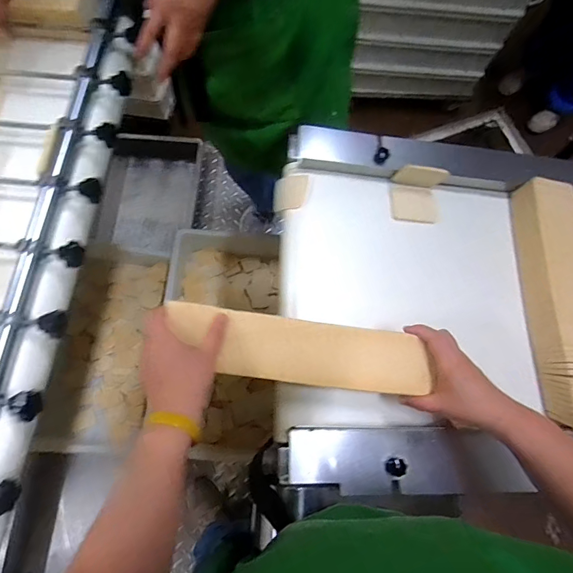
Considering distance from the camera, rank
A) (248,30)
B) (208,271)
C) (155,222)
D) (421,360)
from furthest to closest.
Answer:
(155,222)
(208,271)
(248,30)
(421,360)

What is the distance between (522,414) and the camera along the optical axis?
17.13 inches

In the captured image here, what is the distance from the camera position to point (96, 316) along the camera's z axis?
131.5 centimetres

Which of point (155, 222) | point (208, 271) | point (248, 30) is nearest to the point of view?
point (248, 30)

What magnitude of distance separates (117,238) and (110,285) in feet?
0.734

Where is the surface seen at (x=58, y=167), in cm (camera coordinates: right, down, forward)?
(-31.2, -16.3, 53.1)

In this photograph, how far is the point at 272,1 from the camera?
56.8cm

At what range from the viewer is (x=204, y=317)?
0.454m

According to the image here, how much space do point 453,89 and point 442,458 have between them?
1562 millimetres

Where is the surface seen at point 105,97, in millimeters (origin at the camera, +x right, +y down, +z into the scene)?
(-280, -294, 602)

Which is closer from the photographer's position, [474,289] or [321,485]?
[321,485]

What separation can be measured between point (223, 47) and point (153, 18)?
0.133 meters

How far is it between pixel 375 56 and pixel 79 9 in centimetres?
128.5

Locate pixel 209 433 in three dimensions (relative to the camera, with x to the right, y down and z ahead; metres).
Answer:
(-0.224, 0.430, 1.132)

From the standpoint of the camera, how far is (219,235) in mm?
1270

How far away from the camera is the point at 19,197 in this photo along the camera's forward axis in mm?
552

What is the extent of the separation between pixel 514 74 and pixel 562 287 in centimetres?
144.1

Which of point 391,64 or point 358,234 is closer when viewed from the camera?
point 358,234

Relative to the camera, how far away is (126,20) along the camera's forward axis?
0.639 metres

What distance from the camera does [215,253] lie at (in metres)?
1.266

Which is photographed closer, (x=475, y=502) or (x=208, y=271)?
(x=475, y=502)

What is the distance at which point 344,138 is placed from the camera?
63.5 cm

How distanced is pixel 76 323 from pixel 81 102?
0.903 metres
